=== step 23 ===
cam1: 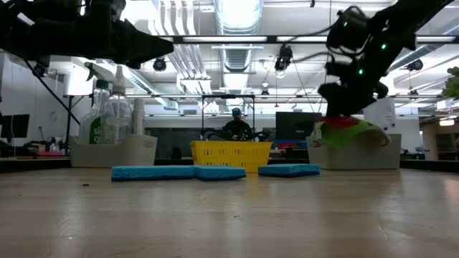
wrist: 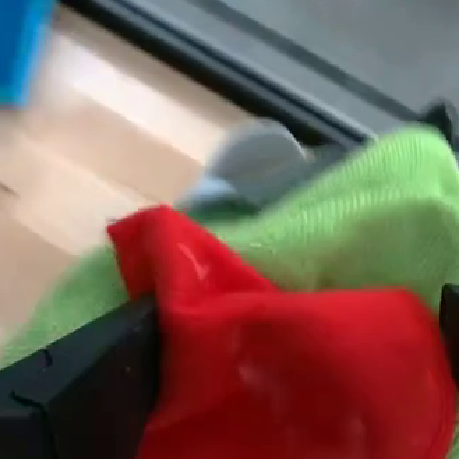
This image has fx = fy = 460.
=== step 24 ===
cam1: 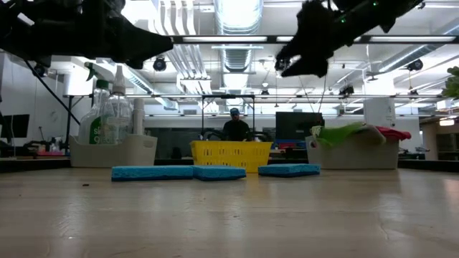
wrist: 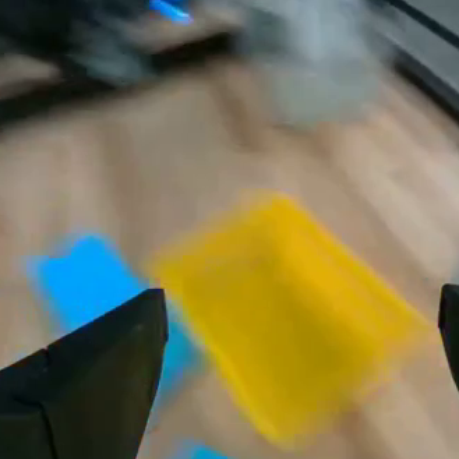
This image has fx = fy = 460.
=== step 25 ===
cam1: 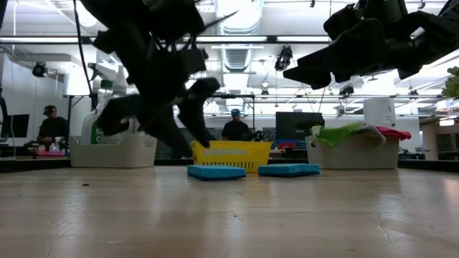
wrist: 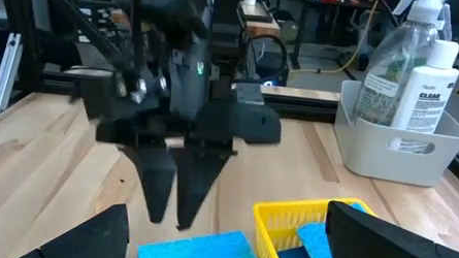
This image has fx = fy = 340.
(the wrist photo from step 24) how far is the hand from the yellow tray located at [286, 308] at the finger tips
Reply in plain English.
The straight-line distance between the gripper tips and the yellow tray located at [286, 308] is 9.5in.
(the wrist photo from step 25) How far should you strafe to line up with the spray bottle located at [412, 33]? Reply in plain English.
Relative to the jaws, the side-to-side position of the spray bottle located at [412, 33] is 10.2in to the right.
